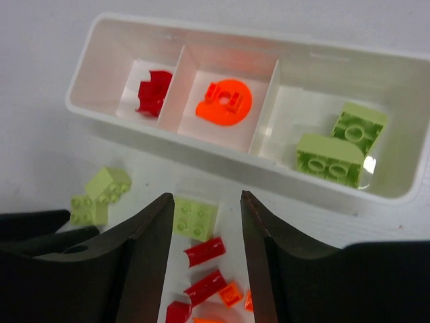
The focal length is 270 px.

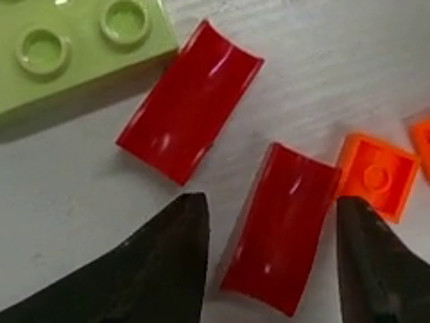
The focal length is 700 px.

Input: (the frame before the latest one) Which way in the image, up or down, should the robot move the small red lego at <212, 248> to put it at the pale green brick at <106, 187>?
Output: Up.
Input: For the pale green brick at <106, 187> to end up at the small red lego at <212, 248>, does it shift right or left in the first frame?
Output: Right.
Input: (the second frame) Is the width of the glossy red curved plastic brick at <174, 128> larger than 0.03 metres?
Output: No.
